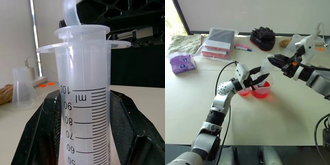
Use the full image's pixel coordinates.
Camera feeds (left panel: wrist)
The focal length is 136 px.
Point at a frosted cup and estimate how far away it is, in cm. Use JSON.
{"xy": [25, 89], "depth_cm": 43.7}
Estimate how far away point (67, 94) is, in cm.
8.7
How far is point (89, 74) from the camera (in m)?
0.081
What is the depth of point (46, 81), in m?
0.750
